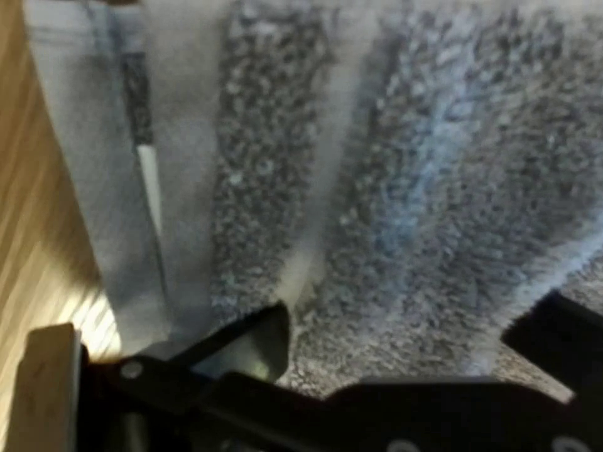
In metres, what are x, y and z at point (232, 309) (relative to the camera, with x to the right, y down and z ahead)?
(-0.021, 0.025, 0.136)

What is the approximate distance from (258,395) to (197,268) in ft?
0.172

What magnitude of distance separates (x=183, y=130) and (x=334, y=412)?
0.228 feet

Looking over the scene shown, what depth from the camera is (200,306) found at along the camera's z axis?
13.5cm

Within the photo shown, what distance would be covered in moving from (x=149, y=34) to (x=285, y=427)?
0.080 meters

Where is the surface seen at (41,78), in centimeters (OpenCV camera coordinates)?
(-5.1, -2.9, 9.0)

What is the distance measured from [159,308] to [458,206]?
9.0cm

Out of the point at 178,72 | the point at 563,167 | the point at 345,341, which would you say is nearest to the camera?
the point at 178,72

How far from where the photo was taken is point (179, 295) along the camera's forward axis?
0.133 m

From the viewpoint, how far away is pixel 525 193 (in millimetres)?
123

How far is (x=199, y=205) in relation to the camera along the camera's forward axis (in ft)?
0.387

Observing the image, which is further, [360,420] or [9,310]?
[9,310]

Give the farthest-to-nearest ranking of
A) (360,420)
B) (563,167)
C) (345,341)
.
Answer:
(345,341), (563,167), (360,420)

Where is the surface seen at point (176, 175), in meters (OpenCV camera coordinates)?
(-0.031, -0.012, 0.113)

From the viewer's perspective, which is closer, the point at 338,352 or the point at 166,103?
the point at 166,103

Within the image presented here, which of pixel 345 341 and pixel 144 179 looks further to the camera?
pixel 345 341

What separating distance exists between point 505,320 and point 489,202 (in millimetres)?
39

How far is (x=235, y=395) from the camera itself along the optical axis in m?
0.085

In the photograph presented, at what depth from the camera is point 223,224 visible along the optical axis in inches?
4.77

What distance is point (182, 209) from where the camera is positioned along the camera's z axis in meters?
0.118

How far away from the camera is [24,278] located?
4.60 inches

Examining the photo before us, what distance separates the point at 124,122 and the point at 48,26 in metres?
0.023

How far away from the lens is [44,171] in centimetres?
10.2
